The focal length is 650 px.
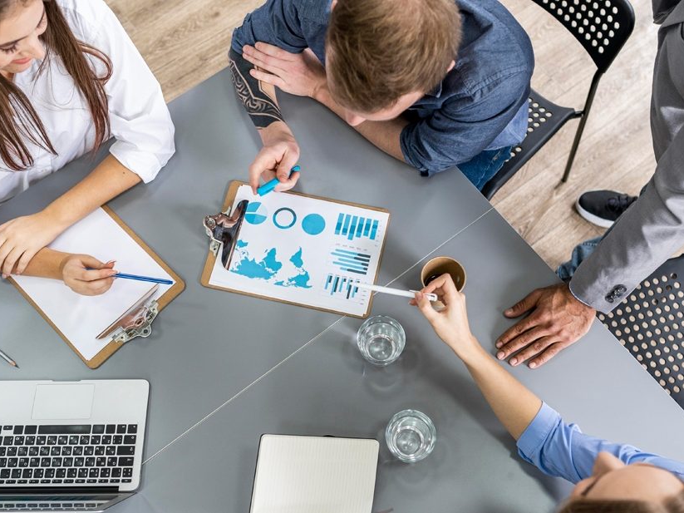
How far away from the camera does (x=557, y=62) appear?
260 cm

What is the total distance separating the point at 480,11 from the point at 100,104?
0.85 meters

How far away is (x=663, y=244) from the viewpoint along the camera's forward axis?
135 centimetres

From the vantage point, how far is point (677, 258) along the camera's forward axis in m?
1.71

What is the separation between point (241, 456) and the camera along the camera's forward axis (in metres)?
1.29

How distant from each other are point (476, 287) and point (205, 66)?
1.70m

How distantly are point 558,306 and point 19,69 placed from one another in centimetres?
118

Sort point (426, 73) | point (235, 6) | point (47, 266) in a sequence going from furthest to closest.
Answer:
point (235, 6) > point (47, 266) > point (426, 73)

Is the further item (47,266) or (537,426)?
(47,266)

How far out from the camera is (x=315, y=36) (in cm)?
148

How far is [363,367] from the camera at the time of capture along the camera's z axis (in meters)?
1.34

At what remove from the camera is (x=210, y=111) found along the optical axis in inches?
62.1

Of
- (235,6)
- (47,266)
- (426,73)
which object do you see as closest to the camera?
(426,73)

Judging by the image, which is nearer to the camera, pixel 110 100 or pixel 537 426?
pixel 537 426

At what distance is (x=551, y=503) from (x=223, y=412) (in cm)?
66

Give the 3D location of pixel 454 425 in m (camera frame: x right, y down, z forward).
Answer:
(0.22, 0.34, 1.29)

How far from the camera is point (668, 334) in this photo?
1643 mm

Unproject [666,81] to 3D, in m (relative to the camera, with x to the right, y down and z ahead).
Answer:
(0.72, -0.39, 1.43)

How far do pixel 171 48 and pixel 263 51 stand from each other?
1.26m

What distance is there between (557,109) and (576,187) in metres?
0.60

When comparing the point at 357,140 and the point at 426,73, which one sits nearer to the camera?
the point at 426,73

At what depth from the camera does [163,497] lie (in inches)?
50.0

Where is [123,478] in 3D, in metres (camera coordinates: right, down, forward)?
(-0.42, 0.43, 1.28)
